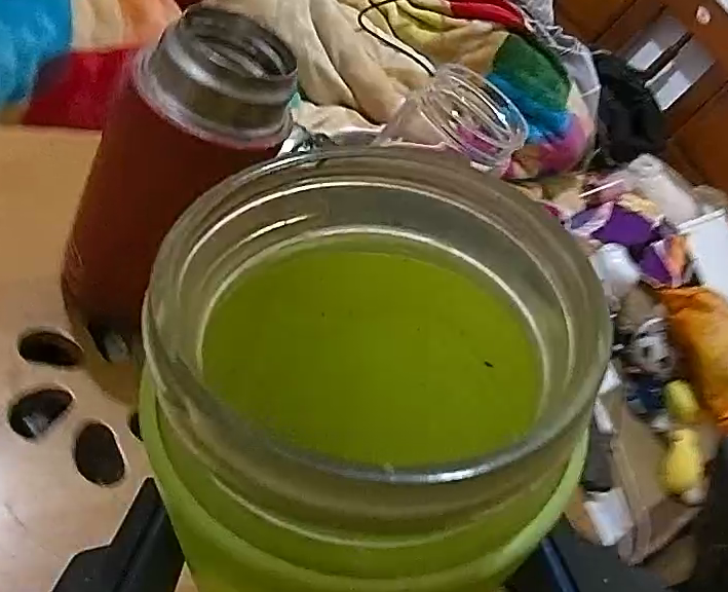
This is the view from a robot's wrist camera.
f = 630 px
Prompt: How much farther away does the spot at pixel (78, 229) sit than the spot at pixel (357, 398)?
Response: around 123 millimetres

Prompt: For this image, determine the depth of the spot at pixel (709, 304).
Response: around 807 millimetres

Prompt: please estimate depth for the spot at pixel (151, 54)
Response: around 186 millimetres

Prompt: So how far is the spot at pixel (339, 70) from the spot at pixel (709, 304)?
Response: around 595 millimetres

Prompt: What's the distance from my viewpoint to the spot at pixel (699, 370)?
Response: around 805 millimetres

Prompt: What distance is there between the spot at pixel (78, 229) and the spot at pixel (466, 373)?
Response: around 188 millimetres

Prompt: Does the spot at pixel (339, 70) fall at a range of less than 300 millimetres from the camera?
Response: no

